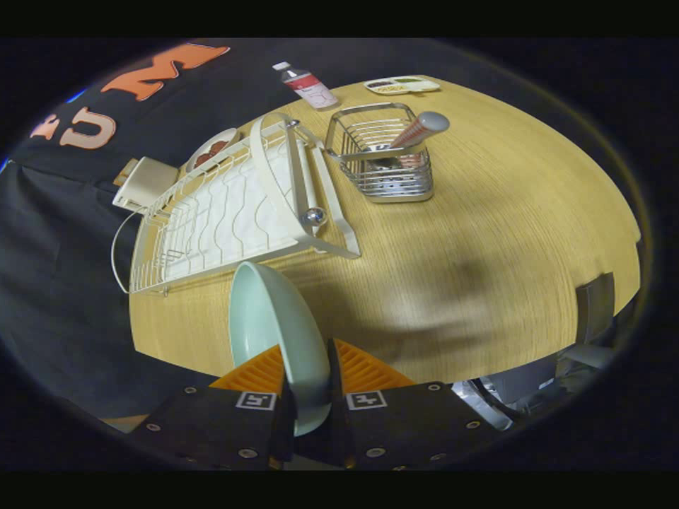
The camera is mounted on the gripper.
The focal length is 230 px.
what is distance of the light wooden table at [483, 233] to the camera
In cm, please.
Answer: It's 17.8 centimeters away.
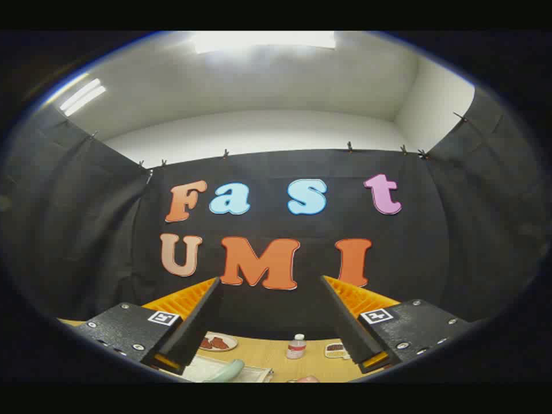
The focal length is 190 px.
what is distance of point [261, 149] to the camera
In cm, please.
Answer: It's 175.2 centimeters away.
